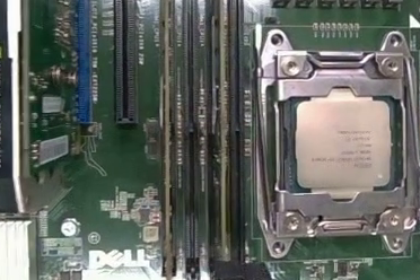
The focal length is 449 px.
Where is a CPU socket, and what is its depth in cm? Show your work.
Pixel: (343, 144)
Opposite edges: (335, 51), (342, 235)
Apparent size = √((342 - 335)² + (235 - 51)²) = 184 px
True size ≈ 8.3 cm
Depth = focal length · true size / apparent size = 449 · 8.3 / 184 = 20.3 cm
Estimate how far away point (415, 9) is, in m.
0.209
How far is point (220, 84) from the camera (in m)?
0.201
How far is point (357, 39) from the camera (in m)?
0.207
